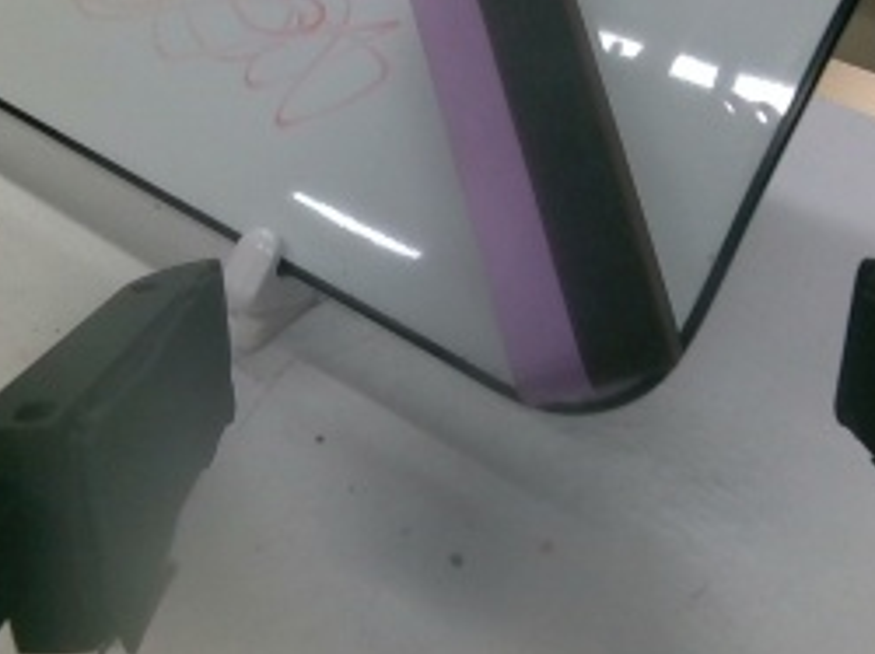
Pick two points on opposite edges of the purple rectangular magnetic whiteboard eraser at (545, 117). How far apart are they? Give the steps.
True size ≈ 2.9 cm
Edges: (452, 143), (607, 101)
Size in the image = √((607 - 452)² + (143 - 101)²) = 161 px
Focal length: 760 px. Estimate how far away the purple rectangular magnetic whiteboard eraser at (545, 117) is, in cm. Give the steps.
Depth = focal length · true size / size in the image = 760 · 2.9 / 161 = 13.7 cm
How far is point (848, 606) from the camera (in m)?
0.178
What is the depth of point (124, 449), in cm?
7.0
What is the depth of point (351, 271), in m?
0.197
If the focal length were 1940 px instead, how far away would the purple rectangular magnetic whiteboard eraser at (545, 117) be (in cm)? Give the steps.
Depth = focal length · true size / size in the image = 1940 · 2.9 / 161 = 34.9 cm
